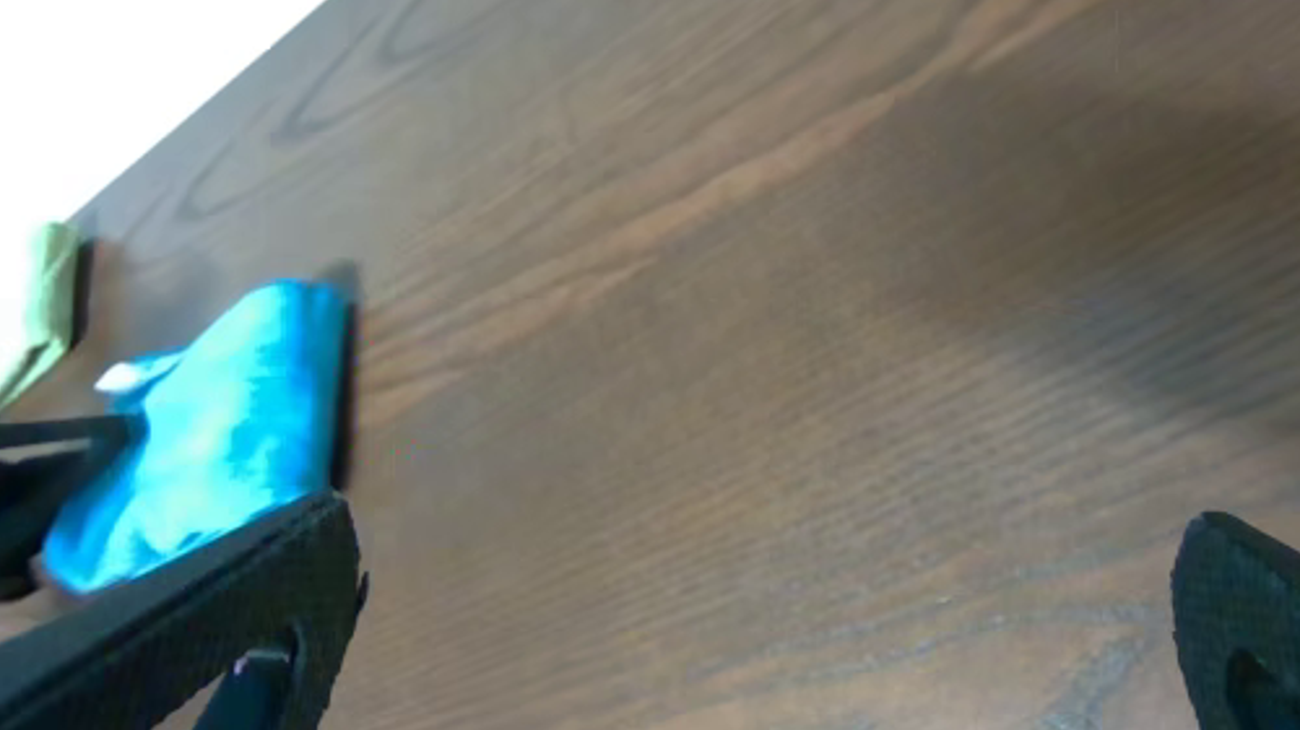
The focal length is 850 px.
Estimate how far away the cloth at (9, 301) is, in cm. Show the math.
True span ≈ 11.4 cm
Edges: (9, 242), (9, 401)
Apparent span = 401 - 242 = 159 px
Depth = focal length * true span / apparent span = 850 * 11.4 / 159 = 60.9 cm
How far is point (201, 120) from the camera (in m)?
0.620
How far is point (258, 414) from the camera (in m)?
0.390
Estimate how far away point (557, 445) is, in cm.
33.0
